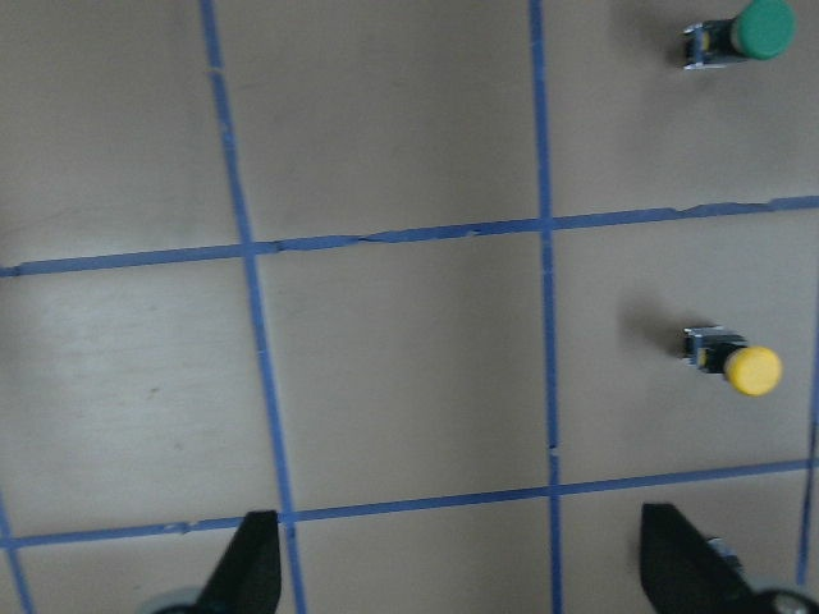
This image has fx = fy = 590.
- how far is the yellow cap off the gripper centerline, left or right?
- From here, 0.24 m right.
